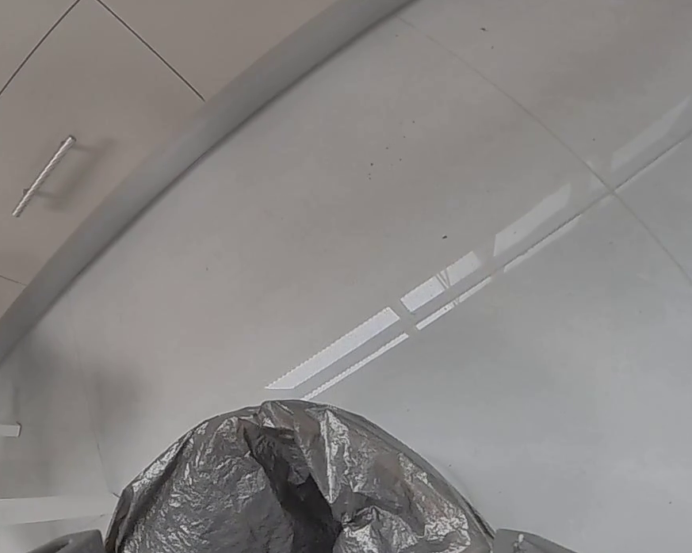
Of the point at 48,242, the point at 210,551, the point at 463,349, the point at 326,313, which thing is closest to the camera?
the point at 210,551

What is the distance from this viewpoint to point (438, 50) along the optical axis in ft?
1.894

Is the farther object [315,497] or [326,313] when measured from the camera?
[326,313]

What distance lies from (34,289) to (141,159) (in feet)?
1.236

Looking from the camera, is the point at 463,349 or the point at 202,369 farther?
the point at 202,369

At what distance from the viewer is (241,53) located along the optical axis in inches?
20.67

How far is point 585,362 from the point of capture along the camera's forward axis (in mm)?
377

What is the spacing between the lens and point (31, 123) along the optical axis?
42.9 centimetres

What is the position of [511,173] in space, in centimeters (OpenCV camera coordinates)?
(19.5, -12.2, 47.2)

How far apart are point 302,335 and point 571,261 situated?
1.035 ft

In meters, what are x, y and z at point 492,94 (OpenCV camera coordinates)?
(0.194, -0.240, 0.518)

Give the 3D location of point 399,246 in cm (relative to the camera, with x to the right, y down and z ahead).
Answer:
(6.3, -3.6, 49.2)

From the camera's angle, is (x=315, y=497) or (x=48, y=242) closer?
(x=315, y=497)

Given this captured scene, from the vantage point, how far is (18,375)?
0.720 metres

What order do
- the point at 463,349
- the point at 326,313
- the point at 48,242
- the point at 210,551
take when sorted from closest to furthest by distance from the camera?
the point at 210,551 < the point at 463,349 < the point at 326,313 < the point at 48,242

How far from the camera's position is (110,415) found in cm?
57.3

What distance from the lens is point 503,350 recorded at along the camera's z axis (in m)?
0.410

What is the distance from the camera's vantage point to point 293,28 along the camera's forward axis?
0.533m

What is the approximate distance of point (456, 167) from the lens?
501mm

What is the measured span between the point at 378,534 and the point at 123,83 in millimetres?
564

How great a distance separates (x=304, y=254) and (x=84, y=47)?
379mm

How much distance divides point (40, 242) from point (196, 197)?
273 millimetres

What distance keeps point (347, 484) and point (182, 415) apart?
1.413 feet
